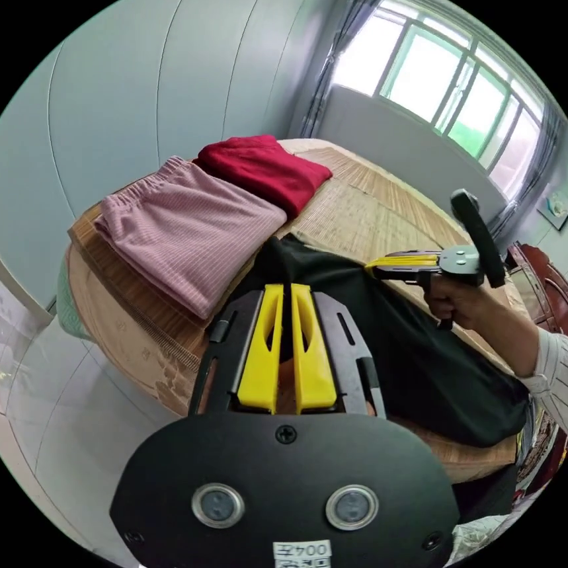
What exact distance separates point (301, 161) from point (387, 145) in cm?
212.9

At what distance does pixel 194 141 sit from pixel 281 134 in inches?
60.23

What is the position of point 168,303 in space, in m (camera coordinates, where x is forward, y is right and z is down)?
(0.238, -0.166, 0.027)

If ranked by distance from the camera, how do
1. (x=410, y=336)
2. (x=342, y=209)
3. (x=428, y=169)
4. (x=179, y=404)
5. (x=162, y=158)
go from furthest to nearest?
(x=428, y=169) > (x=162, y=158) > (x=342, y=209) > (x=410, y=336) > (x=179, y=404)

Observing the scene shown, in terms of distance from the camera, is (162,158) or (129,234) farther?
(162,158)

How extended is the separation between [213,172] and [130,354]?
43.2 centimetres

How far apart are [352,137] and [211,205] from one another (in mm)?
2563

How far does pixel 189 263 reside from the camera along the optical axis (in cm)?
22.7

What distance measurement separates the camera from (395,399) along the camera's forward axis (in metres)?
0.23

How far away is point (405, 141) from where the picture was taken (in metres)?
1.57

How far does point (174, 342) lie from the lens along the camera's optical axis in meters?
0.21

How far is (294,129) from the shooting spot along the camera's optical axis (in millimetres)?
2075

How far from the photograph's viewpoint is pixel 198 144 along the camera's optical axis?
1.12 meters

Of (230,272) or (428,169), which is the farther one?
(428,169)

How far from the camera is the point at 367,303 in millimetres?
325

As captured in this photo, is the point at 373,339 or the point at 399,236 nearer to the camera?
the point at 373,339

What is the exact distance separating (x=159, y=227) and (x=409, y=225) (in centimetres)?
86.9

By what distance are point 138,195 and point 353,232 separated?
0.51m

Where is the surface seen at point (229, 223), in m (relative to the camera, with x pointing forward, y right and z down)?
(0.298, -0.093, -0.103)

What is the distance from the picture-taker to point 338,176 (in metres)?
0.77

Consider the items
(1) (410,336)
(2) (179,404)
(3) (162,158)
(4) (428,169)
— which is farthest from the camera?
(4) (428,169)

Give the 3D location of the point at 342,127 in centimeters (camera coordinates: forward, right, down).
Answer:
(184.2, 75.1, -203.6)

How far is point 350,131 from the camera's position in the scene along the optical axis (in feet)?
6.04
